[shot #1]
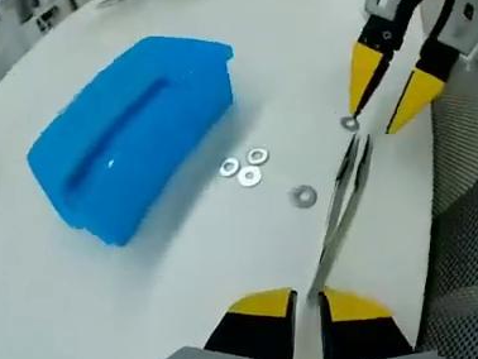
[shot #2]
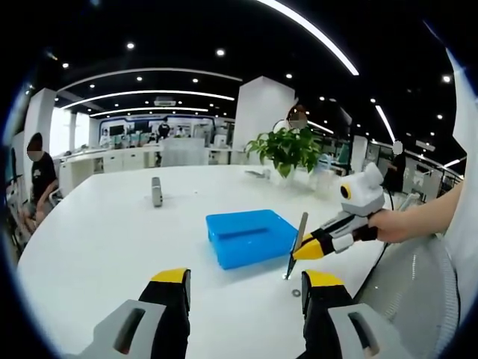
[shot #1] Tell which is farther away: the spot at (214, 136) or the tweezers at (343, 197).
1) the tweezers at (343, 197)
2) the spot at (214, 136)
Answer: 2
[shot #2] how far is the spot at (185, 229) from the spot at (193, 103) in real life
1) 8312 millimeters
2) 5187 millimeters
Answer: 2
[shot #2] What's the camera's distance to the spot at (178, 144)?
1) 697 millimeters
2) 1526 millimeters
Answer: 2
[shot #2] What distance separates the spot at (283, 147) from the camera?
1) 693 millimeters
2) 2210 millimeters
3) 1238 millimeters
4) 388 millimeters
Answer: 1
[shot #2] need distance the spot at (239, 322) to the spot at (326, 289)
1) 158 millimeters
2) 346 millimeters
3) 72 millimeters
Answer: 1
